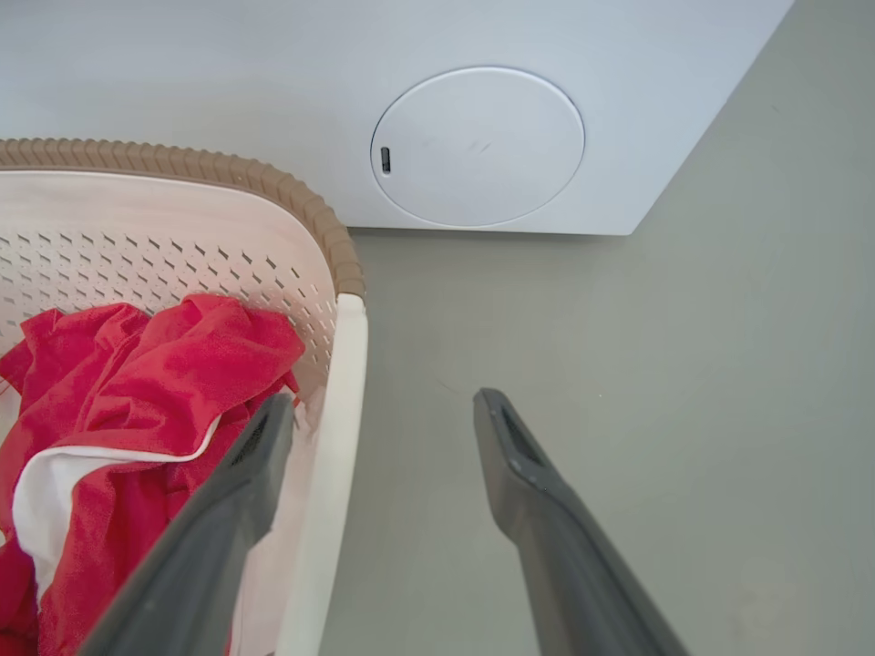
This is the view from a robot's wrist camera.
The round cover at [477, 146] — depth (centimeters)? About 22.0 centimetres
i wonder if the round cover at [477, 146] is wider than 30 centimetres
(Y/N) N
